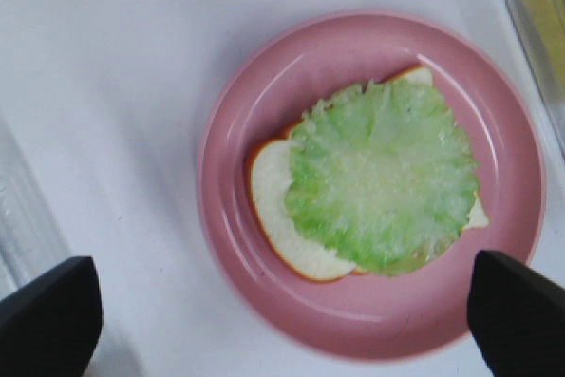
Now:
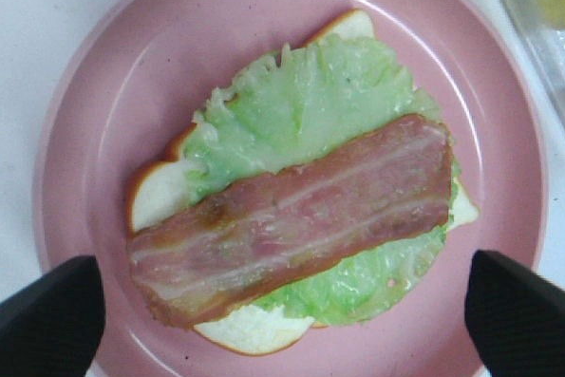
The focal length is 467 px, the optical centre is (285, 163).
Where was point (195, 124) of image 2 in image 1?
[302, 119]
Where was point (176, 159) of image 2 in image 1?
[286, 138]
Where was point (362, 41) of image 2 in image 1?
[423, 86]
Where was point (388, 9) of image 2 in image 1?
[445, 68]
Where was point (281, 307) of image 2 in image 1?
[335, 250]
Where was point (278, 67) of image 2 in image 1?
[363, 94]
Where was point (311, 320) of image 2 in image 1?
[354, 265]
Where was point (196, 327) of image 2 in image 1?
[277, 251]
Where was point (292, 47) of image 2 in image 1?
[375, 83]
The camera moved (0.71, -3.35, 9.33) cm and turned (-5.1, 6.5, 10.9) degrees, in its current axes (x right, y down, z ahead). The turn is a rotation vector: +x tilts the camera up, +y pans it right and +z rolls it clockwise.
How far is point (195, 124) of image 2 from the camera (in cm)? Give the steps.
Match in image 1: (302, 119)
Lens distortion: small
Corrected for the turn = (302, 119) rotated by (5.1, -6.5, -10.9) degrees = (236, 79)
Disparity in y = 79 − 124 = -45 px
Pixels from centre = 79 − 163 = -84 px
Depth = (focal length × move down − pixels from centre × move ahead) / disparity = (467 × (-3.35) − (-84) × 9.33) / (-45) = (-1564.45 − (-783.72)) / (-45) = -780.73 / (-45) = 17.3 cm
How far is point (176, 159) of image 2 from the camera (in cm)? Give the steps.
Match in image 1: (286, 138)
Lens distortion: small
Corrected for the turn = (286, 138) rotated by (5.1, -6.5, -10.9) degrees = (224, 101)
Disparity in y = 101 − 159 = -58 px
Pixels from centre = 101 − 163 = -62 px
Depth = (focal length × move down − pixels from centre × move ahead) / disparity = (467 × (-3.35) − (-62) × 9.33) / (-58) = (-1564.45 − (-578.46)) / (-58) = -985.99 / (-58) = 17.0 cm
